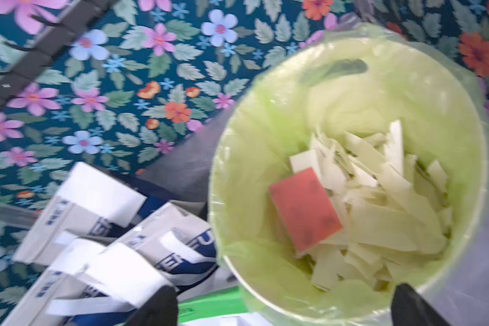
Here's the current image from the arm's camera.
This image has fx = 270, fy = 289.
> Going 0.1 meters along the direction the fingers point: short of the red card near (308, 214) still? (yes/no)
Yes
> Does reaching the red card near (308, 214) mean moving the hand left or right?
Right
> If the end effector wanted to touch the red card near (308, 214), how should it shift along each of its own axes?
0.040 meters to the right, 0.144 meters down and 0.218 meters forward
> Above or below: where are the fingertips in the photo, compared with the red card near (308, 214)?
Below
